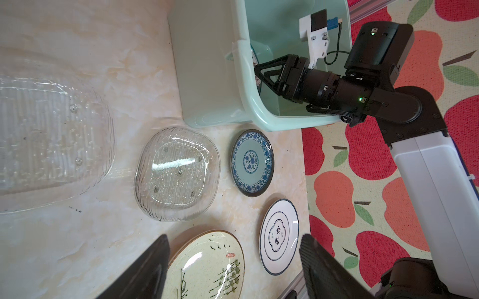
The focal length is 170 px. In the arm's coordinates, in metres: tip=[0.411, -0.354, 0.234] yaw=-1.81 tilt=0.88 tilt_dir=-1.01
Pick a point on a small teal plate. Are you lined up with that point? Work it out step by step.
Small teal plate: at (252, 162)
Spot straight below the gripper: (142, 195)
Gap right in the image ≈ 0.243 m
Gap up in the image ≈ 0.053 m
Image right, in the arm's axes = (cos(yaw), sin(yaw)) = (cos(-1.81), sin(-1.81)) = (-0.237, -0.972)
Image up, in the arm's axes = (-sin(yaw), cos(yaw)) = (0.972, -0.237)
Move = gap right * image right + gap up * image up = 0.243 * (-0.237, -0.972) + 0.053 * (0.972, -0.237) = (-0.006, -0.249) m
Goal = tip + move = (0.411, -0.354) + (-0.006, -0.249) = (0.405, -0.603) m
Distance to move = sqrt((-0.006)^2 + (-0.249)^2) = 0.249 m
Lined up (within 0.02 m)? 0.249 >= 0.02, so no
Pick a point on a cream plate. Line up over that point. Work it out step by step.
Cream plate: at (207, 266)
Spot straight below the gripper: (142, 195)
Gap right in the image ≈ 0.120 m
Gap up in the image ≈ -0.135 m
Image right, in the arm's axes = (cos(yaw), sin(yaw)) = (cos(-1.81), sin(-1.81)) = (-0.237, -0.972)
Image up, in the arm's axes = (-sin(yaw), cos(yaw)) = (0.972, -0.237)
Move = gap right * image right + gap up * image up = 0.120 * (-0.237, -0.972) + (-0.135) * (0.972, -0.237) = (-0.160, -0.085) m
Goal = tip + move = (0.411, -0.354) + (-0.160, -0.085) = (0.251, -0.439) m
Distance to move = sqrt((-0.160)^2 + (-0.085)^2) = 0.181 m
Lined up already (within 0.02 m)? 0.181 >= 0.02, so no
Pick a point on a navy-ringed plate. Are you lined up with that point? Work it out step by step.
Navy-ringed plate: at (279, 236)
Spot straight below the gripper: (142, 195)
Gap right in the image ≈ 0.354 m
Gap up in the image ≈ -0.141 m
Image right, in the arm's axes = (cos(yaw), sin(yaw)) = (cos(-1.81), sin(-1.81)) = (-0.237, -0.972)
Image up, in the arm's axes = (-sin(yaw), cos(yaw)) = (0.972, -0.237)
Move = gap right * image right + gap up * image up = 0.354 * (-0.237, -0.972) + (-0.141) * (0.972, -0.237) = (-0.221, -0.311) m
Goal = tip + move = (0.411, -0.354) + (-0.221, -0.311) = (0.190, -0.665) m
Distance to move = sqrt((-0.221)^2 + (-0.311)^2) = 0.382 m
Lined up (within 0.02 m)? 0.382 >= 0.02, so no
